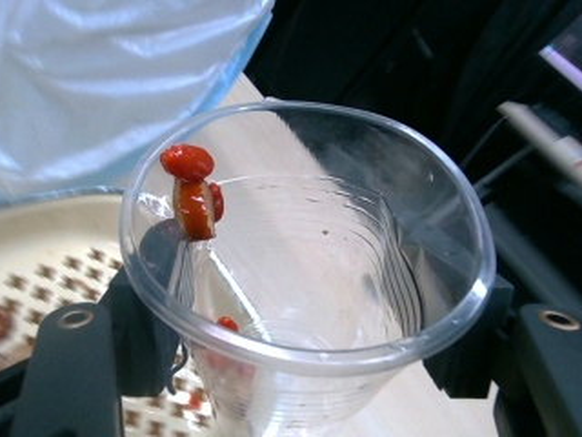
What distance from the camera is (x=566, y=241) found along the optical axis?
3.259 feet

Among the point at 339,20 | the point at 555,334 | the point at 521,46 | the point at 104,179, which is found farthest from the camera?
the point at 521,46

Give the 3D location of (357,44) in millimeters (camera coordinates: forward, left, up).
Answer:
(1621, -264, 701)

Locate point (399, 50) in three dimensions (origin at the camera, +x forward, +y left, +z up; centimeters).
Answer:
(162.0, -42.7, 67.2)

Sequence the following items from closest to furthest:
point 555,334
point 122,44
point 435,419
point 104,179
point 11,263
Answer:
1. point 555,334
2. point 11,263
3. point 122,44
4. point 104,179
5. point 435,419

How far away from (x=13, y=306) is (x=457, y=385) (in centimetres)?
16.3

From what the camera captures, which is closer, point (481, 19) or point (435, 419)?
point (435, 419)

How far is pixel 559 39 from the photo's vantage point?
1713mm

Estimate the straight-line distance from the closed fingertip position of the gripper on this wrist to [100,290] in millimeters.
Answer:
114

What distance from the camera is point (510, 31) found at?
183.3 cm

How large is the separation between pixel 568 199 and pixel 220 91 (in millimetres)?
985

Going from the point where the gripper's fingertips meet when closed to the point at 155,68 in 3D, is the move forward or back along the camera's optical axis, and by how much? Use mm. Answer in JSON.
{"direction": "forward", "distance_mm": 94}

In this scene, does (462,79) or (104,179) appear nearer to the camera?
(104,179)

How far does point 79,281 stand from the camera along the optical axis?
17.6cm

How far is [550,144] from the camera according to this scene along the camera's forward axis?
1397 mm

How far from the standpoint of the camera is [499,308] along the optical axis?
0.254 ft

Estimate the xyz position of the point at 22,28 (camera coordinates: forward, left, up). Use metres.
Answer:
(0.151, 0.110, 0.078)

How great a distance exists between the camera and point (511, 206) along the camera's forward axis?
105.8 centimetres

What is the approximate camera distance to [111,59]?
0.184 m

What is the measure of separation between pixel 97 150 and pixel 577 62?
195.4 centimetres

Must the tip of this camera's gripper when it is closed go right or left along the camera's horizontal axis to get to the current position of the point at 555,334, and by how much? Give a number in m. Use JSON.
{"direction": "right", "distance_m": 0.044}

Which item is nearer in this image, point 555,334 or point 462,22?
point 555,334

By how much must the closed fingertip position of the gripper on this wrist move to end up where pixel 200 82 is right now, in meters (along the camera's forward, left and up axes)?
(0.129, 0.054, 0.091)

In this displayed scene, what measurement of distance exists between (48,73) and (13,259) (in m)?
0.086

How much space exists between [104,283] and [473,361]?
16.1 cm

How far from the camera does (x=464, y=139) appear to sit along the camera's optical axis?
208.5 cm

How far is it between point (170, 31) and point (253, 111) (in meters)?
0.121
